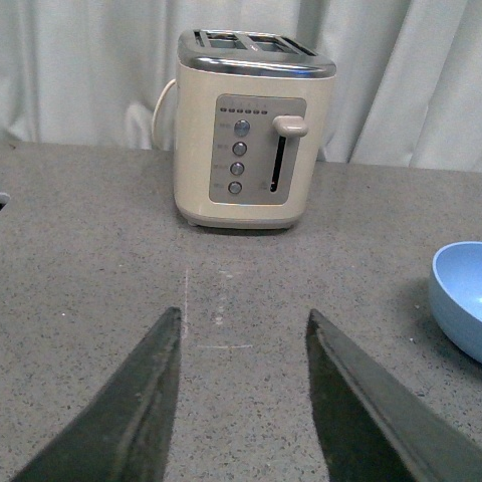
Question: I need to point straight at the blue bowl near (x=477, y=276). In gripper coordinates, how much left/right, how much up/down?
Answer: Go 10.1 inches right and 5.9 inches down.

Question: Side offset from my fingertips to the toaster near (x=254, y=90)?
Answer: My estimate is 1.6 inches right.

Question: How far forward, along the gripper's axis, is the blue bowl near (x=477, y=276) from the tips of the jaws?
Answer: Close to 9.4 inches.

